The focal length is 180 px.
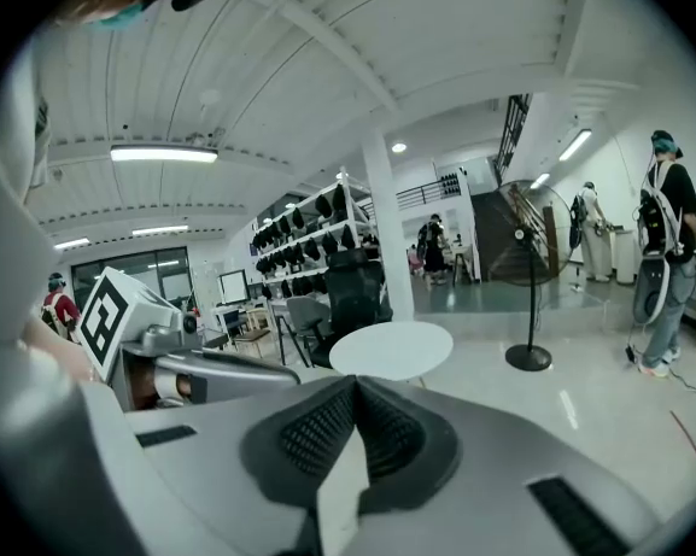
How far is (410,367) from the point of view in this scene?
0.50 metres

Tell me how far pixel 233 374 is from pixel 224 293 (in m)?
2.78

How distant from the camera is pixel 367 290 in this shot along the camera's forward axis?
144.3cm

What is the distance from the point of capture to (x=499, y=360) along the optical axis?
3.968 feet

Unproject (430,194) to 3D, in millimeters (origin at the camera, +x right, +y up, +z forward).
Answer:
(3505, 3658, 7152)

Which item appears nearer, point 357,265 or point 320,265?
point 357,265

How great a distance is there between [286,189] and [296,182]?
282mm

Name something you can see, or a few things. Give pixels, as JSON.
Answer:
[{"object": "fan stand", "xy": [528, 360]}]

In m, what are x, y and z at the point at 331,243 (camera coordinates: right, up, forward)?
(-0.176, 0.363, 1.884)

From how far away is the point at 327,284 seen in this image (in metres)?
1.57

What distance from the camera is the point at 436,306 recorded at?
7.136 ft

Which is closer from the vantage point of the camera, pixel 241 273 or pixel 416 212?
pixel 241 273

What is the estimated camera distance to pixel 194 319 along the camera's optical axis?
0.15m

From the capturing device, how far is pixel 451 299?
237.2 cm

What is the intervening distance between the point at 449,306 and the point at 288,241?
2.30 metres

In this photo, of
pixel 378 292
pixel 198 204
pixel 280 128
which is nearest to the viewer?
pixel 378 292

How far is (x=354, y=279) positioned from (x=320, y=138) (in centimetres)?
223.0

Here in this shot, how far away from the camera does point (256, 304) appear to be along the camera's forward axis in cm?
265.5
